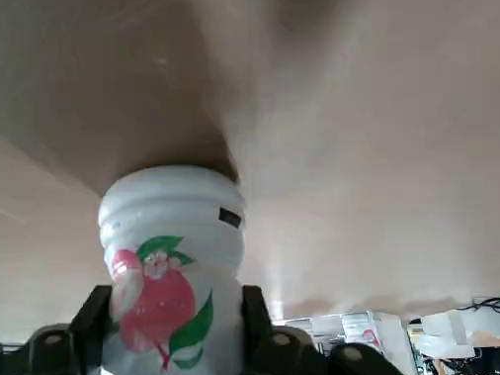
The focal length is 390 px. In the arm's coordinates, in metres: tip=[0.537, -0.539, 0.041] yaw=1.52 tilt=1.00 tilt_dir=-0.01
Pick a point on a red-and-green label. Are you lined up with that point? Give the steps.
Red-and-green label: at (167, 296)
Spot straight below the gripper: (175, 195)
Error right in the image ≈ -0.002 m
Error up in the image ≈ 0.036 m (as if seen from straight overhead; perspective puts the point's pixel below the landing spot)
Image right, in the arm's axes = (cos(yaw), sin(yaw)) = (cos(1.52), sin(1.52)) = (0.051, 0.999)
Image up, in the arm's axes = (-sin(yaw), cos(yaw)) = (-0.999, 0.051)
Move = error right × image right + error up × image up = -0.002 × (0.051, 0.999) + 0.036 × (-0.999, 0.051) = (-0.036, 0.000) m
New position = tip + move = (0.537, -0.539) + (-0.036, 0.000) = (0.501, -0.539) m
Distance to move = √((-0.036)² + 0.000²) = 0.036 m
Lined up (within 0.02 m)? 0.036 ≥ 0.02, so no
